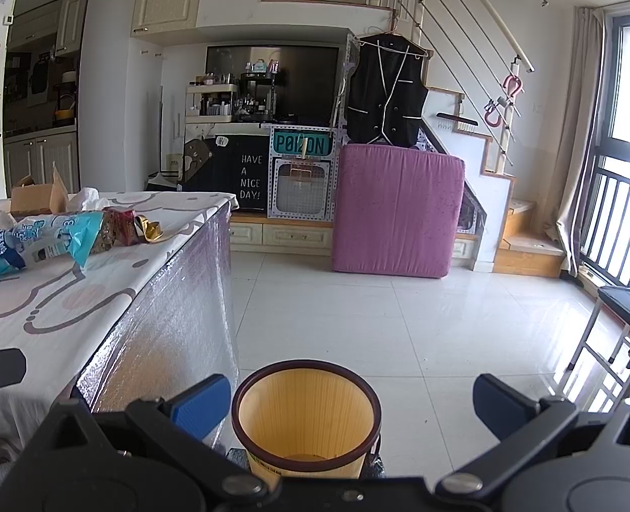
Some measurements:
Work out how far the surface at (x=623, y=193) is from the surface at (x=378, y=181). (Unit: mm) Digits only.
1782
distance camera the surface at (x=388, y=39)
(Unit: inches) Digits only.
74.8
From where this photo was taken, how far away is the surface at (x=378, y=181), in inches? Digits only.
81.7
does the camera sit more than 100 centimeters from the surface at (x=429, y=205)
yes
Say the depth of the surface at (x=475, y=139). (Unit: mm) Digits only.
2125
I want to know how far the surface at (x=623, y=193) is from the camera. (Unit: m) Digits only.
1.940
